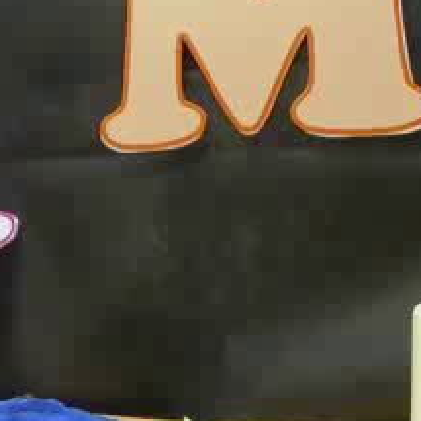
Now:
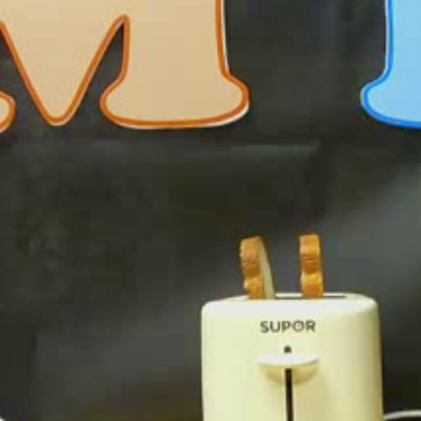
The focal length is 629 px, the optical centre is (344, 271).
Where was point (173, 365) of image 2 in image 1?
[361, 366]
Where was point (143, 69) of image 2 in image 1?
[330, 79]
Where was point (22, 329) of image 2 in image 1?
[214, 331]
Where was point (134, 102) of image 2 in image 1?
[323, 112]
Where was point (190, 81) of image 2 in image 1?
[377, 90]
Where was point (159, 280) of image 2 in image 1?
[349, 284]
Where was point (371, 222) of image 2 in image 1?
out of view
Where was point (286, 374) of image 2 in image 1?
out of view
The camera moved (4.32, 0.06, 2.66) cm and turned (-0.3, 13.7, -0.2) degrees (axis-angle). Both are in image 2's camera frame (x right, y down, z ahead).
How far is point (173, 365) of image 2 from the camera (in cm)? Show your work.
Same point in image 1: (361, 366)
Lens distortion: too large to triangulate
Depth by eye ≈ 68.0 cm
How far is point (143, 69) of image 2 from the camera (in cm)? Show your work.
Same point in image 1: (330, 79)
Lens distortion: too large to triangulate
Depth by eye ≈ 63.7 cm
